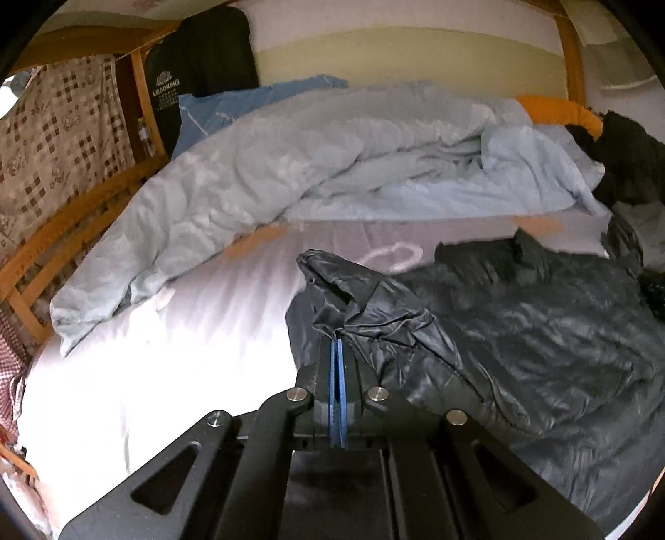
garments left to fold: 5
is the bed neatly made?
no, it's messy
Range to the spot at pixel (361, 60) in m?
The camera is 0.696 metres from the spot at pixel (361, 60).
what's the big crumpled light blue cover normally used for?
keeping warm in bed
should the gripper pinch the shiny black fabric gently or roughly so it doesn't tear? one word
gently
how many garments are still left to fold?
there are 5 garments left to fold.
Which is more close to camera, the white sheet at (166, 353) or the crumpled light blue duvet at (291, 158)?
The white sheet is closer to the camera.
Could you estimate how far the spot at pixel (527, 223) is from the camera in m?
I'd say 0.391 metres.
